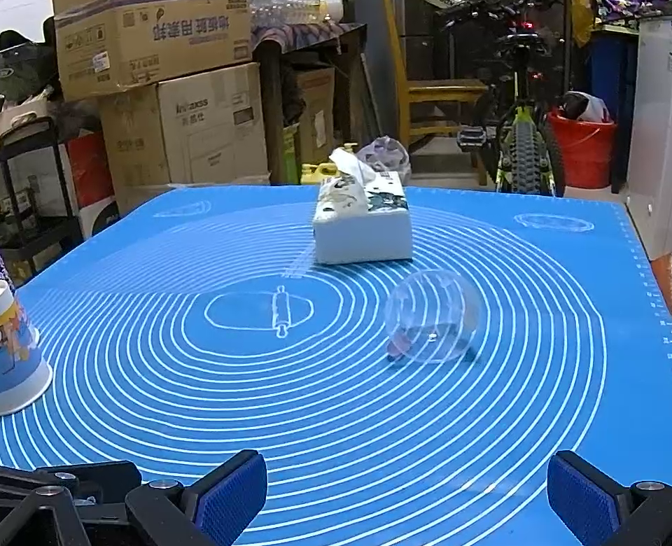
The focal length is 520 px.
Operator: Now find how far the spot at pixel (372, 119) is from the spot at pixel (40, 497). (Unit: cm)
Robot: 226.3 cm
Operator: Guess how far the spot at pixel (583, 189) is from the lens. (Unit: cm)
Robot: 206.5 cm
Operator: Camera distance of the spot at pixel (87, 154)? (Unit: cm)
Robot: 127.1 cm
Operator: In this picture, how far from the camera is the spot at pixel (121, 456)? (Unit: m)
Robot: 0.294 m
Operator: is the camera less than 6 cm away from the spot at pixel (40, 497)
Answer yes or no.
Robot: no
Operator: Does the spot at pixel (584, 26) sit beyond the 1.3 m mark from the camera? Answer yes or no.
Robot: yes
